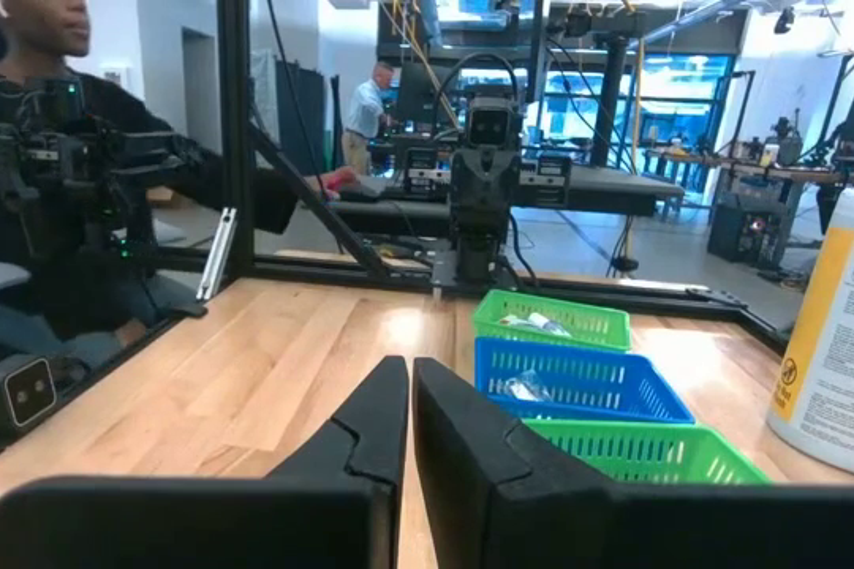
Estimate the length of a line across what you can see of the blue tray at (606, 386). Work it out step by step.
Real span ≈ 16.1 cm
Opposite edges: (476, 375), (676, 396)
Span in pixels = sqrt((676 - 476)^2 + (396 - 375)^2) = 201 px
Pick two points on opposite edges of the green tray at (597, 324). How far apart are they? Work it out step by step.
Real span ≈ 16.2 cm
Opposite edges: (477, 312), (628, 328)
Span in pixels = sqrt((628 - 477)^2 + (328 - 312)^2) = 152 px
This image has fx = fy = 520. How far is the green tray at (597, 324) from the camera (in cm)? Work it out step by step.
Depth = focal length * real span / span in pixels = 520 * 16.2 / 152 = 55.4 cm
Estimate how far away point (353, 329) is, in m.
0.629
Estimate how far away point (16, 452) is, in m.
0.375
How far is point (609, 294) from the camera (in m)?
0.756
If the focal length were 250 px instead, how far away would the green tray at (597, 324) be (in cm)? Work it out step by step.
Depth = focal length * real span / span in pixels = 250 * 16.2 / 152 = 26.6 cm
